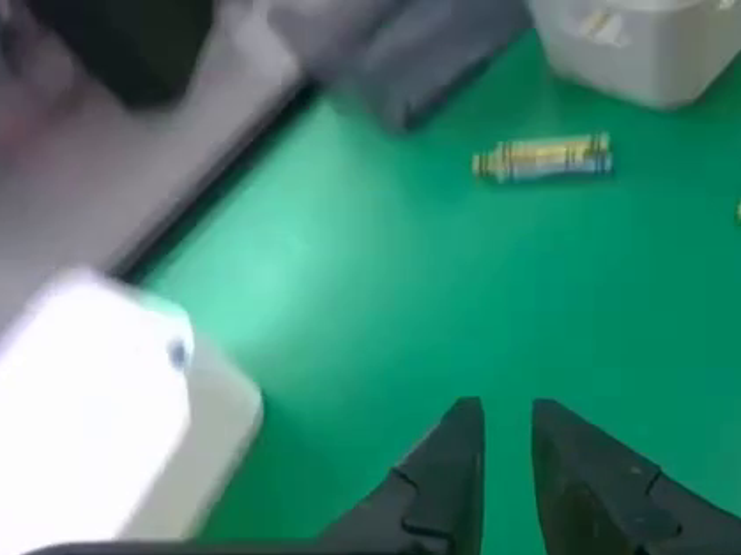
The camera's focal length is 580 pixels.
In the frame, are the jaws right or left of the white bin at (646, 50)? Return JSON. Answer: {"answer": "left"}
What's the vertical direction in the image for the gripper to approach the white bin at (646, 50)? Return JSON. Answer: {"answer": "up"}
